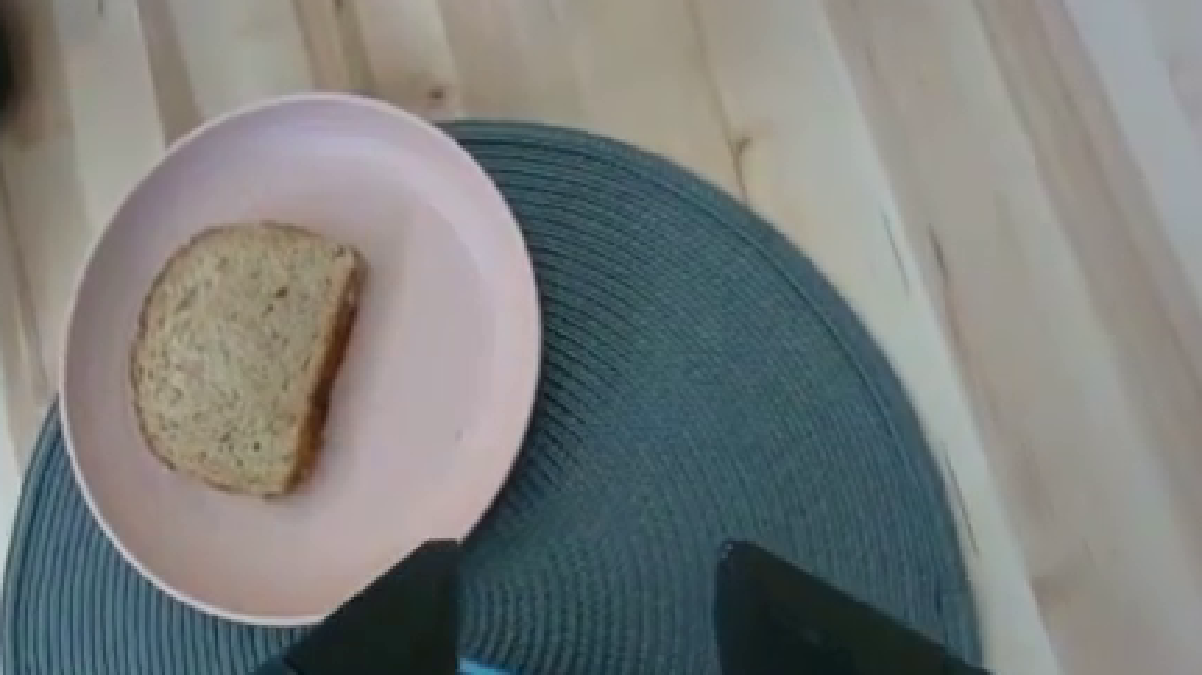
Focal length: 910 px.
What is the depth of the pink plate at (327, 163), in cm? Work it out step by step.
True span ≈ 19.2 cm
Edges: (79, 477), (514, 226)
Apparent span = sqrt((514 - 79)^2 + (477 - 226)^2) = 502 px
Depth = focal length * true span / apparent span = 910 * 19.2 / 502 = 34.8 cm
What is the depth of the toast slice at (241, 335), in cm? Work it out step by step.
True span ≈ 10.0 cm
Edges: (202, 480), (272, 225)
Apparent span = sqrt((272 - 202)^2 + (480 - 225)^2) = 264 px
Depth = focal length * true span / apparent span = 910 * 10.0 / 264 = 34.5 cm
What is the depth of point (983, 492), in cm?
28.5
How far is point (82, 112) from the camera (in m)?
0.402
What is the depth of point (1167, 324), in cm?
27.6
